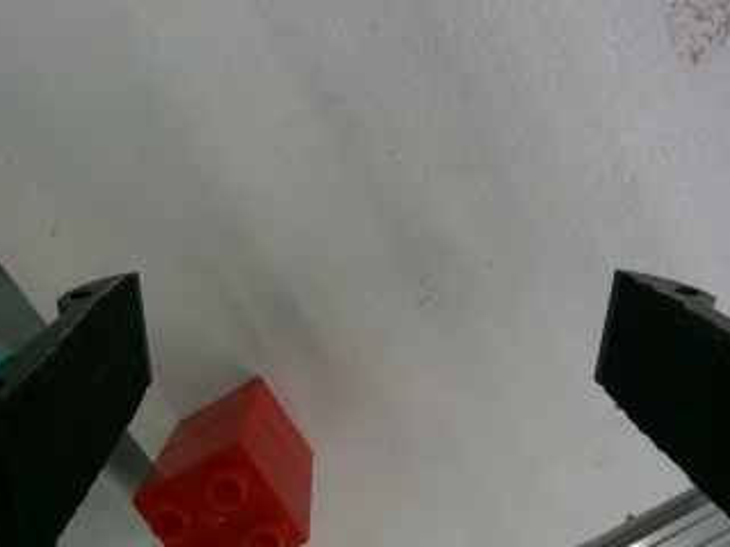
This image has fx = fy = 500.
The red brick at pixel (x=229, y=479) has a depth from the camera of 11 centimeters.
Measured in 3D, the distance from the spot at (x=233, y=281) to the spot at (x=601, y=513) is 14 centimeters.
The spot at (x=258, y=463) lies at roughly 11 centimeters from the camera.
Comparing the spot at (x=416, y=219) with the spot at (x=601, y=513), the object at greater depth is the spot at (x=601, y=513).
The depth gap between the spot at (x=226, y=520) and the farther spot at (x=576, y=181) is 4 centimeters.
